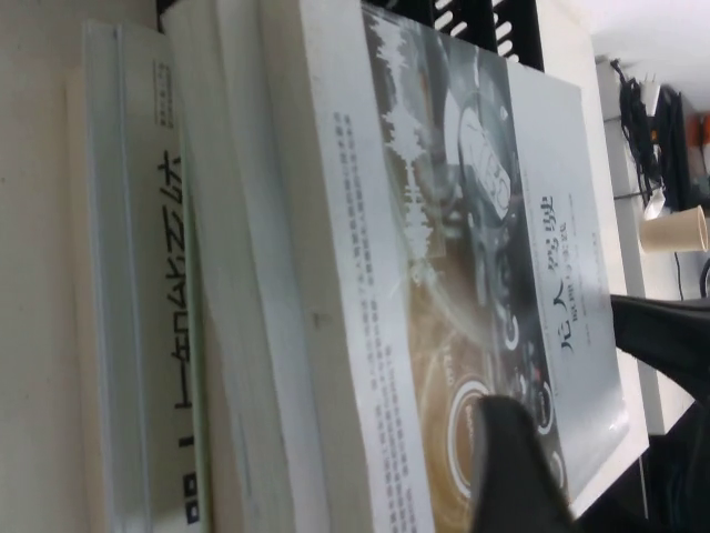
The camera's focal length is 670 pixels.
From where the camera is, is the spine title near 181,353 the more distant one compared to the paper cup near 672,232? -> no
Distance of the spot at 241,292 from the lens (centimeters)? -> 18 cm
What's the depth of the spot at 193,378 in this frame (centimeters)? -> 24 cm
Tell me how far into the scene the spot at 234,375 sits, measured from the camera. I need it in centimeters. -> 18 cm
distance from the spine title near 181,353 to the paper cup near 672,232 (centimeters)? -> 99 cm
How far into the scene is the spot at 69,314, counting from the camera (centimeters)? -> 25 cm
